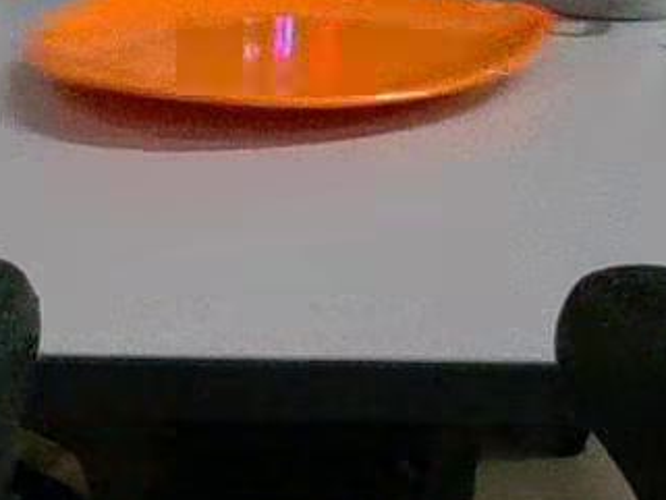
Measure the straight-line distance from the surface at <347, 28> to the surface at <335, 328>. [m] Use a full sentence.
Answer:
A string stretched from the surface at <347, 28> to the surface at <335, 328> would measure 0.256 m.
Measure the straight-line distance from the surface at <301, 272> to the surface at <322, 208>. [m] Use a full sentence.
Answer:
A string stretched from the surface at <301, 272> to the surface at <322, 208> would measure 0.037 m.
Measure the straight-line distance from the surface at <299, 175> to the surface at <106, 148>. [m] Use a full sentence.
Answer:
A string stretched from the surface at <299, 175> to the surface at <106, 148> would measure 0.066 m.
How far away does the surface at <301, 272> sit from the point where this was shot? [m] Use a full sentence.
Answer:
In camera coordinates, the surface at <301, 272> has a depth of 0.209 m.
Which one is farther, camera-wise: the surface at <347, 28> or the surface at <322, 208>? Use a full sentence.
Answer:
Comparing how far the surface at <347, 28> and the surface at <322, 208> are from the camera, the farther is the surface at <347, 28>.
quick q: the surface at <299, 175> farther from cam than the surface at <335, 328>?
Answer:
yes
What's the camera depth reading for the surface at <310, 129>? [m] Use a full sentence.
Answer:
The picture puts the surface at <310, 129> at a depth of 0.290 m.
